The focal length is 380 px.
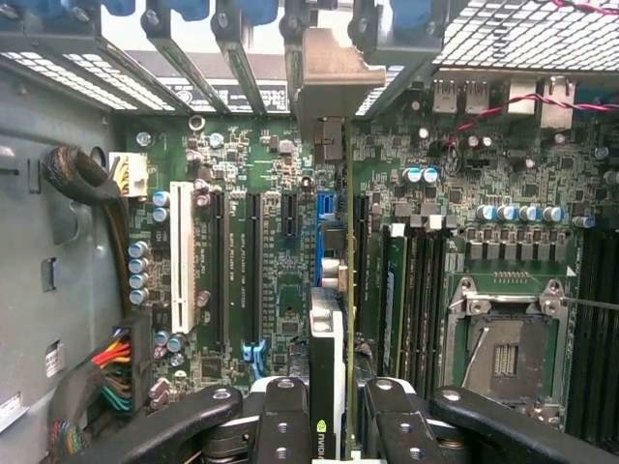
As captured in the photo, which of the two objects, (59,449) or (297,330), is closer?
(59,449)

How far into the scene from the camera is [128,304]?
0.735ft

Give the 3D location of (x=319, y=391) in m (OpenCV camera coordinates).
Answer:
(0.004, 0.051, 0.124)

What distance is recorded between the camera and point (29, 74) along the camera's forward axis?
0.140 meters

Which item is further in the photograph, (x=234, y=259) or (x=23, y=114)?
(x=234, y=259)

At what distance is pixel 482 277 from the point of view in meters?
0.232

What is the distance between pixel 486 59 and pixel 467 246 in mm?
103

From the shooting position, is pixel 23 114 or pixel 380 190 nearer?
pixel 23 114

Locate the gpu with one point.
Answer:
[326,333]

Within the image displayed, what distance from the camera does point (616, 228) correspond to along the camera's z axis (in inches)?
8.40

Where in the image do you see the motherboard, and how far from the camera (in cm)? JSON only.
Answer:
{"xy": [265, 261], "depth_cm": 22.8}

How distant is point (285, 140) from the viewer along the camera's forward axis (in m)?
0.220

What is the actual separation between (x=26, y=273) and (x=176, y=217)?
0.253 ft

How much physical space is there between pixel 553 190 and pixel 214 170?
20.4 cm

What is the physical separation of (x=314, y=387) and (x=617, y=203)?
0.225 metres

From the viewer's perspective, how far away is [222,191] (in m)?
0.215

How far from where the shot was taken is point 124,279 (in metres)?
0.222

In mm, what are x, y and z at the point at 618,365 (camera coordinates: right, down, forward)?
(196, 82, 239)

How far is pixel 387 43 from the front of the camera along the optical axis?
113mm
